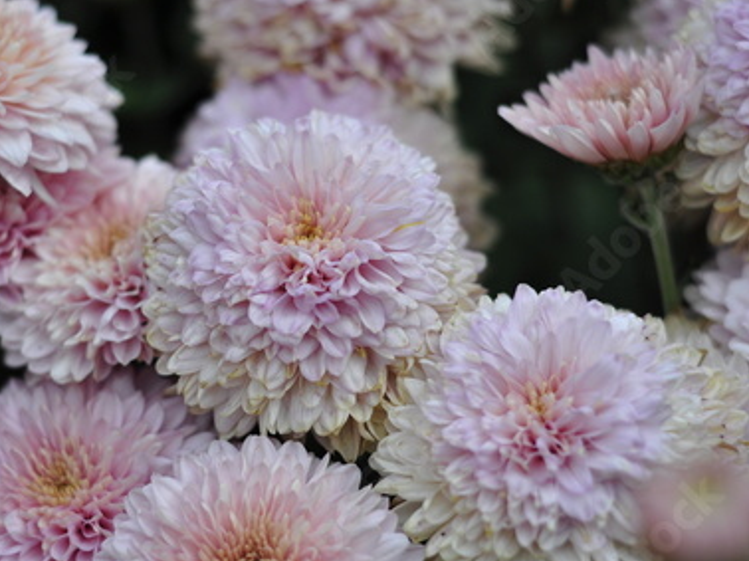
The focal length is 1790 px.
will need to grip the layered petal rosette near [304, 276], how wide is it
1: 0.059 meters 2: 0.028 meters
1
How much distance separates the camera from the layered petal rosette near [304, 276]?
1: 0.160 meters 2: 0.306 meters 3: 1.127 meters 4: 0.588 meters
2
